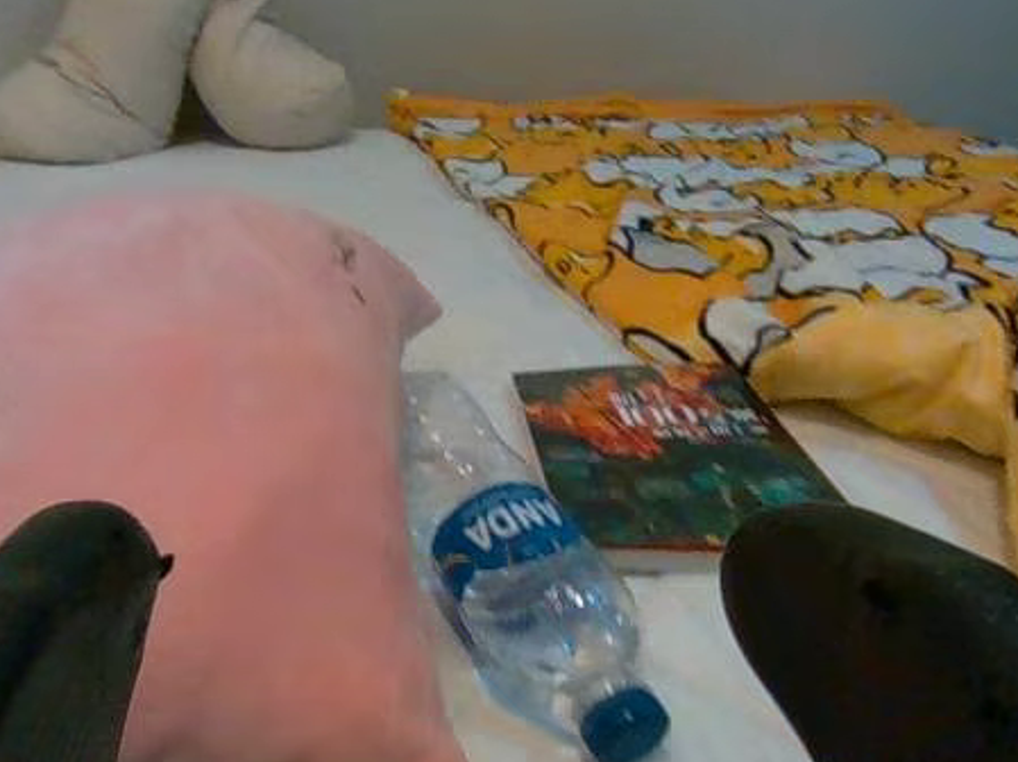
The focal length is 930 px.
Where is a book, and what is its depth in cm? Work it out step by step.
Pixel: (665, 450)
Edge pixels: (540, 458), (810, 458)
Size in pixels = 810 - 540 = 270 px
Physical size ~ 13.9 cm
Distance from the camera = focal length * physical size / size in pixels = 930 * 13.9 / 270 = 47.9 cm
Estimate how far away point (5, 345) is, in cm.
29.1
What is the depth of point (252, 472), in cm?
26.0
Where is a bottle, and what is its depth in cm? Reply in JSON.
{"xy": [529, 565], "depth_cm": 35.8}
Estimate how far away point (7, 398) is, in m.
0.271
